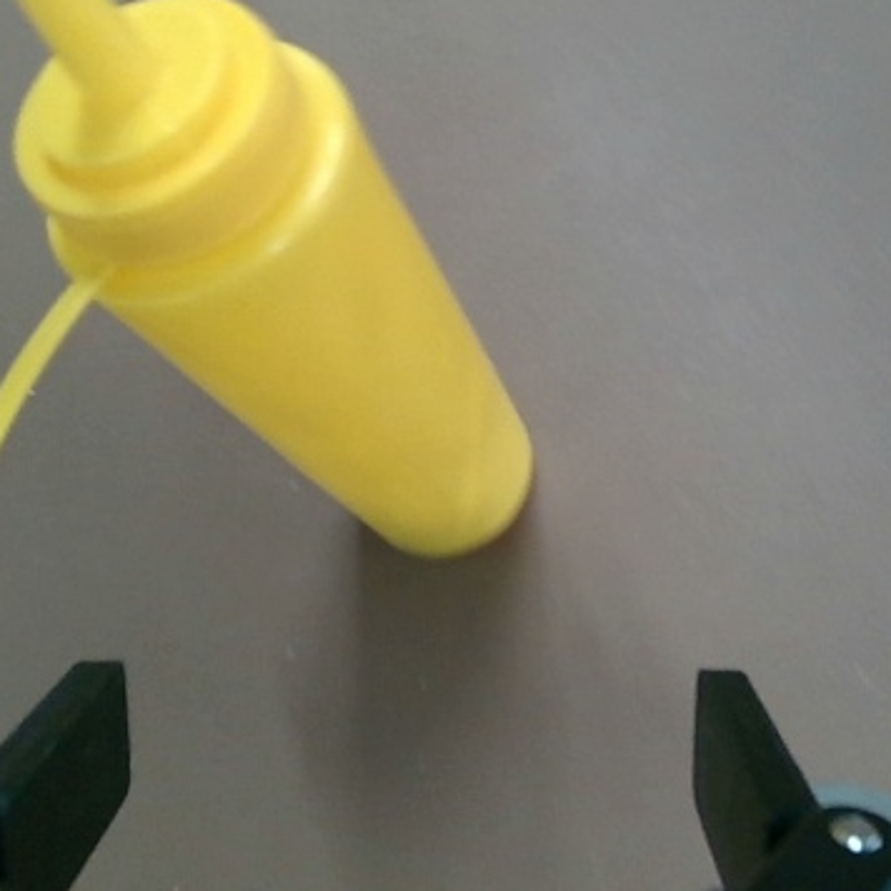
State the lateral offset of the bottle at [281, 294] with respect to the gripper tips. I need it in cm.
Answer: Left: 1.7 centimeters.
